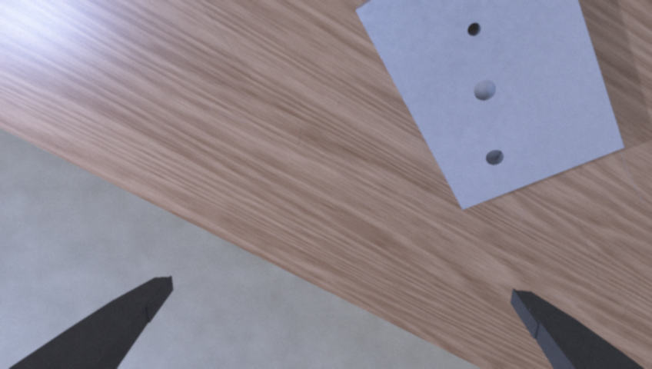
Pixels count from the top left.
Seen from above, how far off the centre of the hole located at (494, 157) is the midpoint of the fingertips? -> 8.1 centimeters
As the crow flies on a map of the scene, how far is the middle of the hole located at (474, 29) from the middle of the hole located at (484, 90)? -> 3.4 centimeters
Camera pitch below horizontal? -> 58°
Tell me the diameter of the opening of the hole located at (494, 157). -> 1.0 centimeters
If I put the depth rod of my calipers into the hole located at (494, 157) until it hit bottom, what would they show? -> 0.9 centimeters
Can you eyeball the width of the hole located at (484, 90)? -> 1.2 centimeters
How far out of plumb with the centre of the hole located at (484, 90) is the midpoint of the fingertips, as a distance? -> 6.8 centimeters
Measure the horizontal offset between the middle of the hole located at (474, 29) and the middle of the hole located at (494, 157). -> 7.7 centimeters
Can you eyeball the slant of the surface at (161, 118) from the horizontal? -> 0°
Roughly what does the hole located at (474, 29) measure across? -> 0.7 centimeters
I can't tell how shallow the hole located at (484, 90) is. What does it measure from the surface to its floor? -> 0.6 centimeters
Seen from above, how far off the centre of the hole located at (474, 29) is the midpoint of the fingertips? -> 7.5 centimeters
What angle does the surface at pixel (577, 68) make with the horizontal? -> 0°
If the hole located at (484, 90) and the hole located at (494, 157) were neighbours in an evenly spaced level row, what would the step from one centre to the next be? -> 4.3 centimeters
